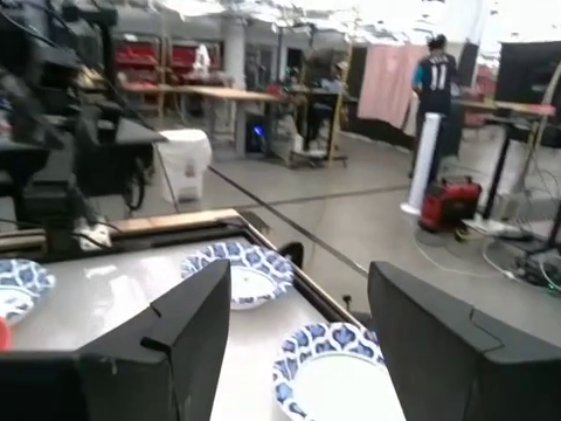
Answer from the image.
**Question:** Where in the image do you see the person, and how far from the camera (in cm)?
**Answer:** column 434, row 82, 320 centimetres

